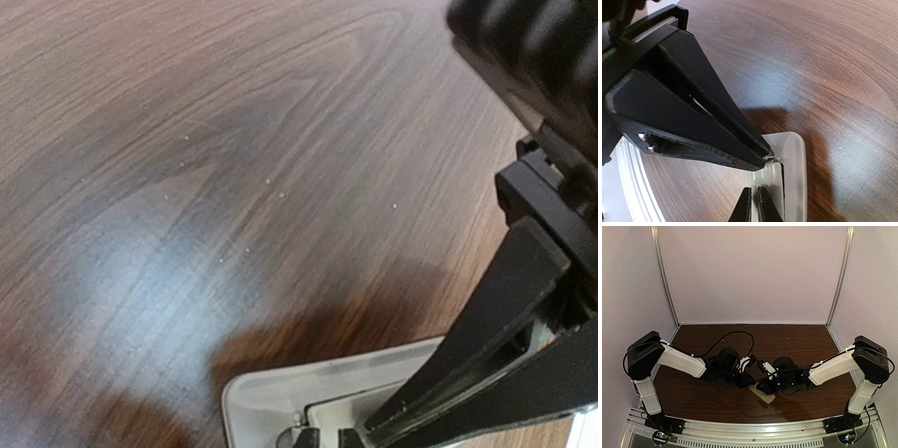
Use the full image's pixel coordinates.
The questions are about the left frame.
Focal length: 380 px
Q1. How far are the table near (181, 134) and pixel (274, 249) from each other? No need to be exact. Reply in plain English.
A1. 6 centimeters or so.

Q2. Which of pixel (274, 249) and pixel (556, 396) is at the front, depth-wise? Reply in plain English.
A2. It looks like pixel (556, 396) is nearer.

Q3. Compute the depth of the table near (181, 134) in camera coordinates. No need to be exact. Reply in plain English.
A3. Somewhere near 16 centimeters.

